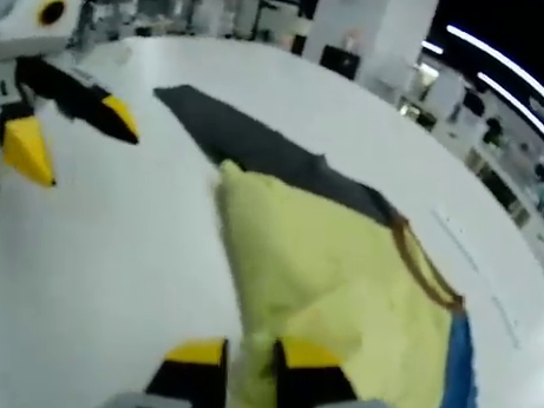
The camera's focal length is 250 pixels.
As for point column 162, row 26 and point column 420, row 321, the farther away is point column 162, row 26.
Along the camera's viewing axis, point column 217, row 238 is 19.3 centimetres out.
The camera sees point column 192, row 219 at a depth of 20.0 centimetres.
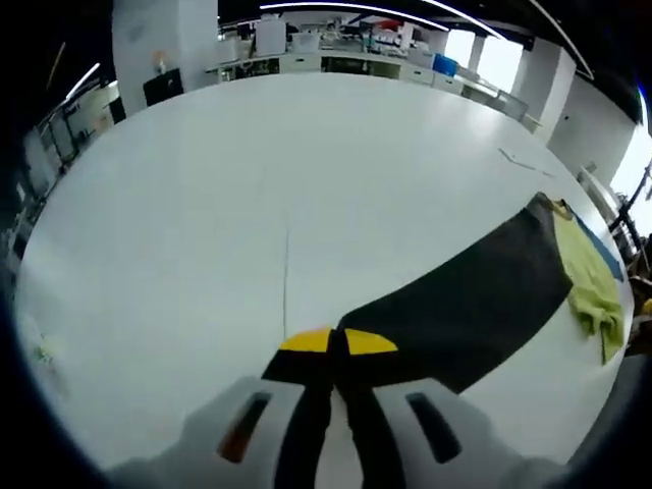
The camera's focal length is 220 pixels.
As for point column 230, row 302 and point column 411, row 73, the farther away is point column 411, row 73.
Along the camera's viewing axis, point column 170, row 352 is 10.4 centimetres out.
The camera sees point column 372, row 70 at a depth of 220.4 centimetres.
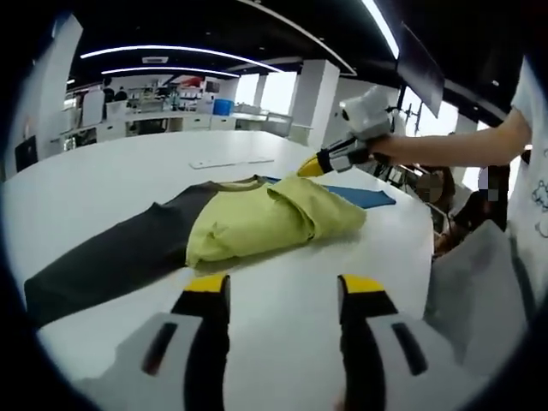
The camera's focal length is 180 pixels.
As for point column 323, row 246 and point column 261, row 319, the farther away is point column 323, row 246.
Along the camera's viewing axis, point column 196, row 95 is 509.2 centimetres out.
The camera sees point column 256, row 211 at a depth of 31.4 centimetres.
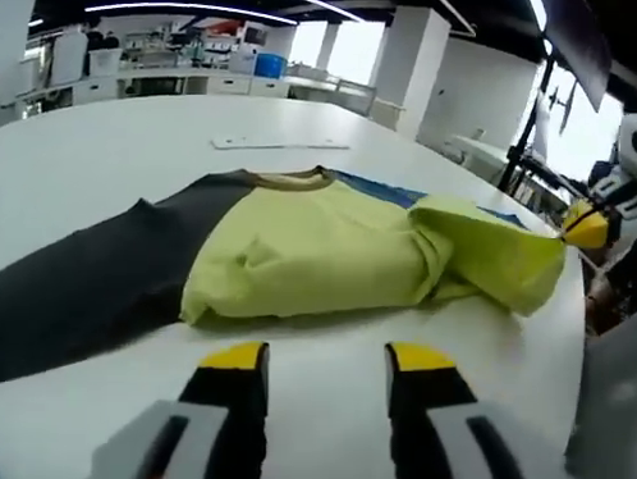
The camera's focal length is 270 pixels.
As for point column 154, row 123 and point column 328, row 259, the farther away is point column 154, row 123.
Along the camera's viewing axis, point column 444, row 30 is 328.7 centimetres out.
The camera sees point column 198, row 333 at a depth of 14.9 centimetres.
